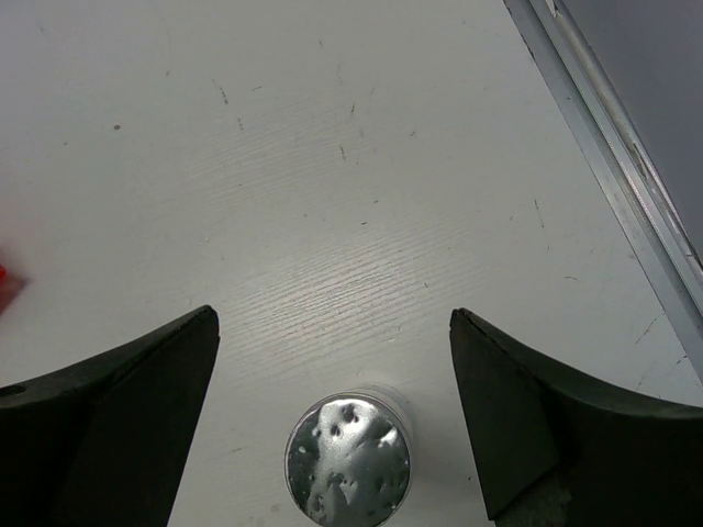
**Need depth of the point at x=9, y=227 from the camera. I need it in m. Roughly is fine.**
Depth: 0.41 m.

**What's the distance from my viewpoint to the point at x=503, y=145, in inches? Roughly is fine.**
Roughly 14 in from the viewpoint.

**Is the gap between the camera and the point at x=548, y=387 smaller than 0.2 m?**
Yes

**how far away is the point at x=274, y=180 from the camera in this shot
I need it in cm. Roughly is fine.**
38 cm from the camera.

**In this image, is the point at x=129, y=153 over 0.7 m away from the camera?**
No

